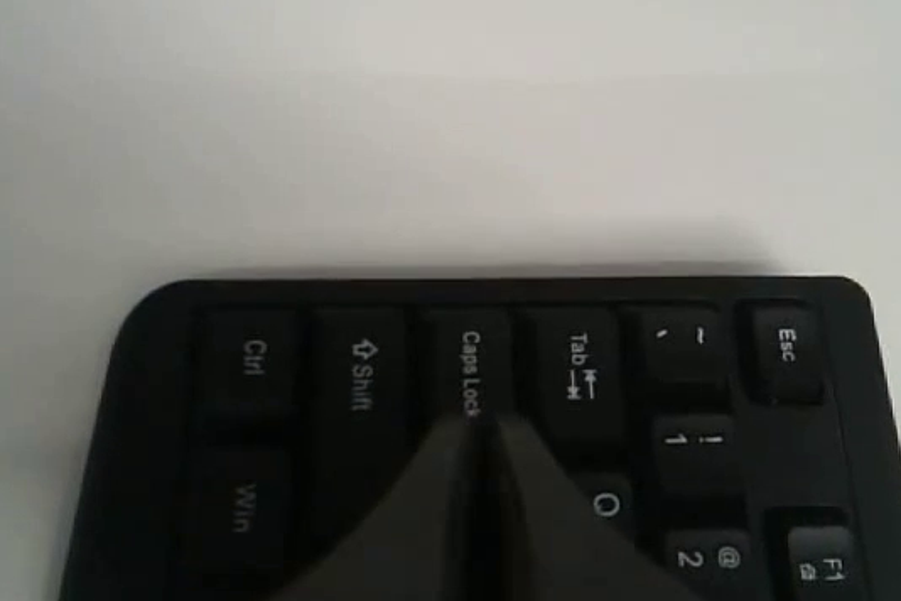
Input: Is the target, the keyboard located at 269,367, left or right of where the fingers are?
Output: left
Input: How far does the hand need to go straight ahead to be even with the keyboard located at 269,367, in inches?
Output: 1.1 in
